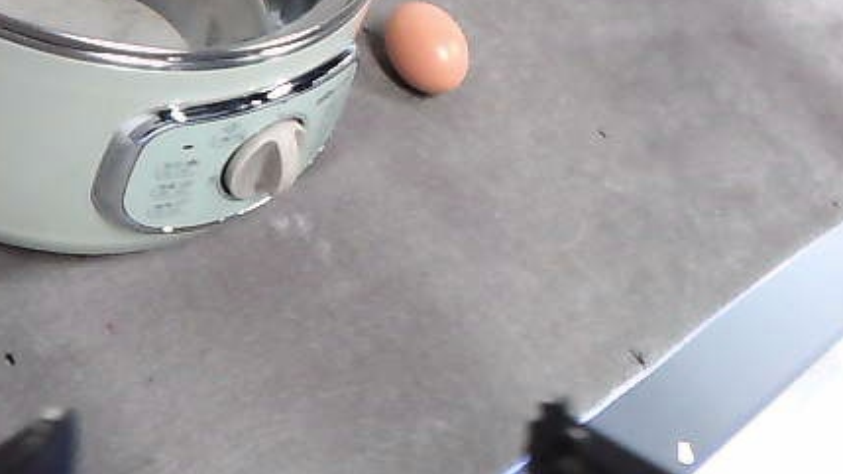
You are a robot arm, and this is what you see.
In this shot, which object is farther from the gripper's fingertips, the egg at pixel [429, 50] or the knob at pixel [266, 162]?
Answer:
the egg
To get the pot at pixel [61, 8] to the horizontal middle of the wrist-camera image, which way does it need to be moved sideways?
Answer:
right
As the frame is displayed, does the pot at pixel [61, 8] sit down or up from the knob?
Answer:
up
